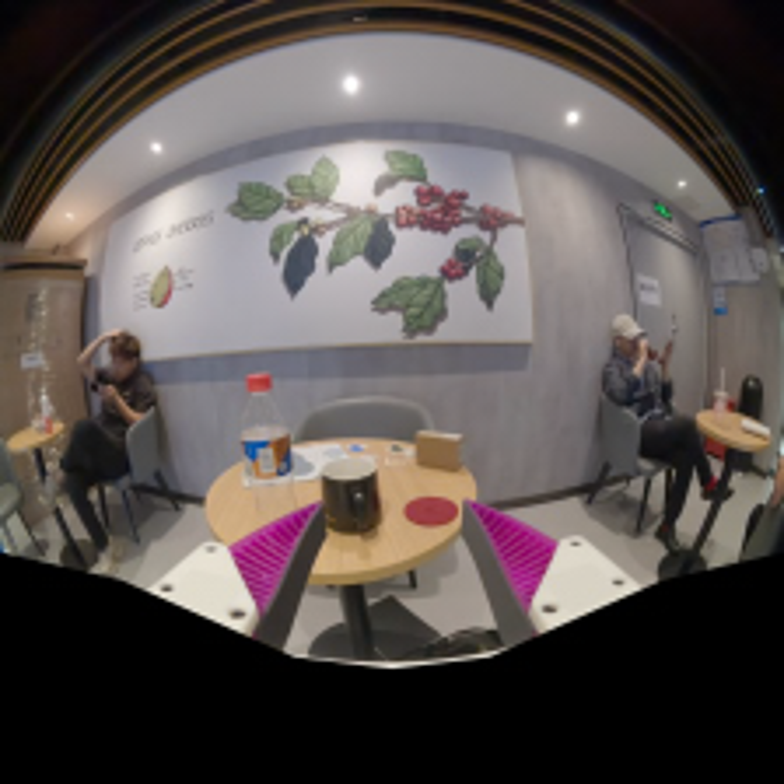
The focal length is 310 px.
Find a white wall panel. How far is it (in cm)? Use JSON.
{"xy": [334, 239], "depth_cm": 142.9}
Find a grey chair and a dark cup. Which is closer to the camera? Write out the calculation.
Grey chair: pixel (362, 421), depth ~ 142.8 cm
Dark cup: pixel (351, 491), depth ~ 41.8 cm
Depths: 41.8 < 142.8
Answer: dark cup
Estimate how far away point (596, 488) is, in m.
1.563
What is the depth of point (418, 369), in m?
1.586
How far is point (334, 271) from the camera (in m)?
1.457
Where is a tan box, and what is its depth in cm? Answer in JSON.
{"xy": [442, 449], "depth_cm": 64.5}
